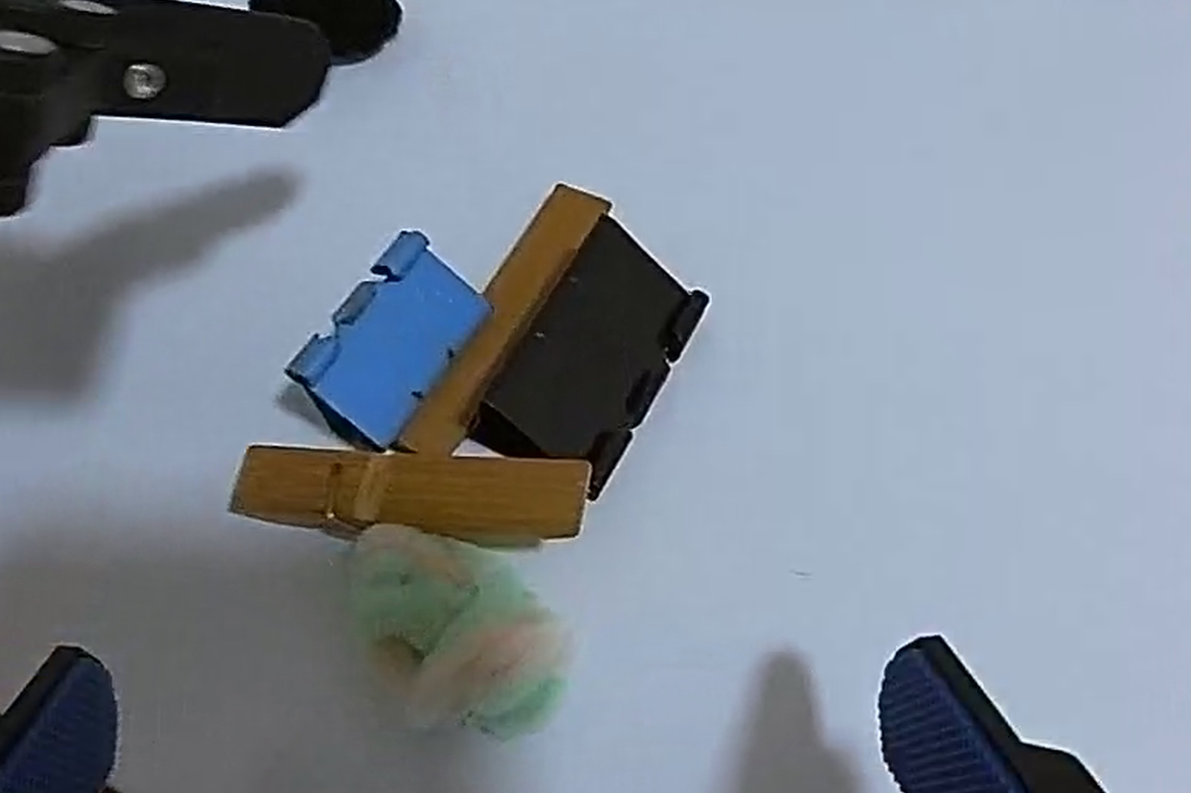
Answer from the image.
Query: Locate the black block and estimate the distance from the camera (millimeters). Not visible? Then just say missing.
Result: (593, 352), 152 millimetres
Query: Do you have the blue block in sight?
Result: Yes
